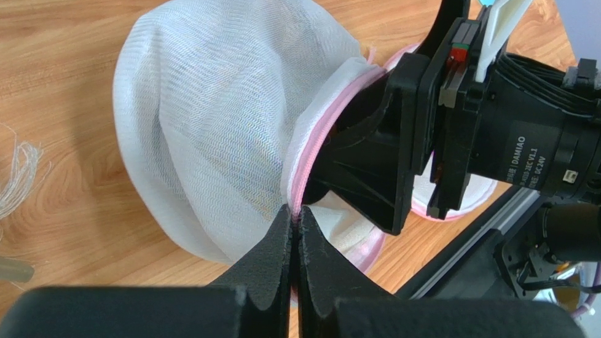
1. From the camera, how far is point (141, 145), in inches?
The depth is 8.0 inches.
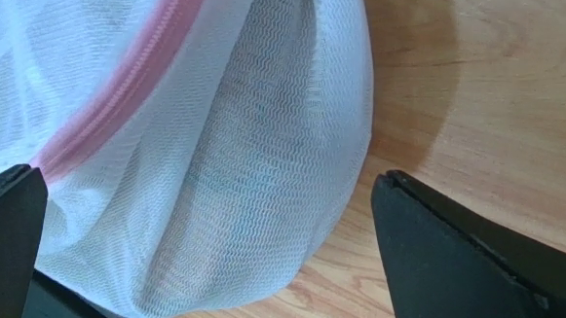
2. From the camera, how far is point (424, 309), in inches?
The depth is 4.7 inches.
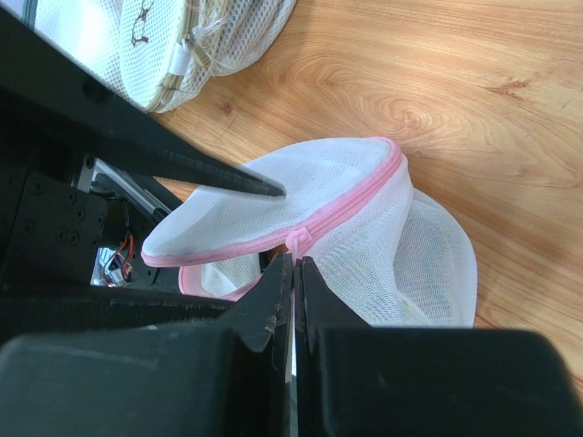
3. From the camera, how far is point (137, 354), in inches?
The depth is 1.3 inches.
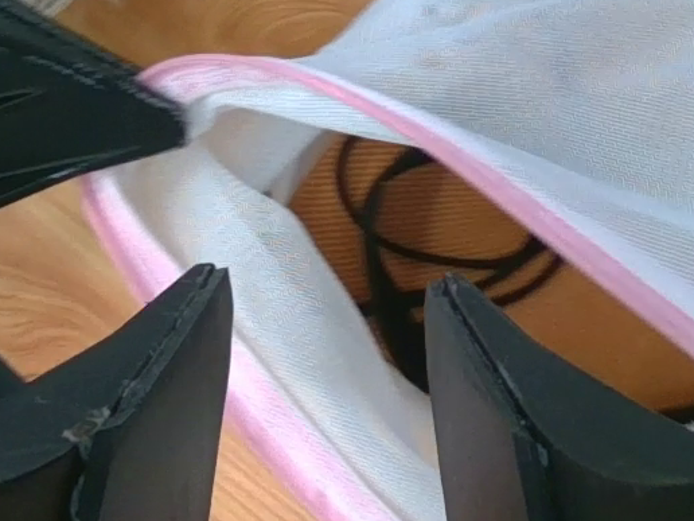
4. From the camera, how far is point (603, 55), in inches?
The depth is 9.2 inches.
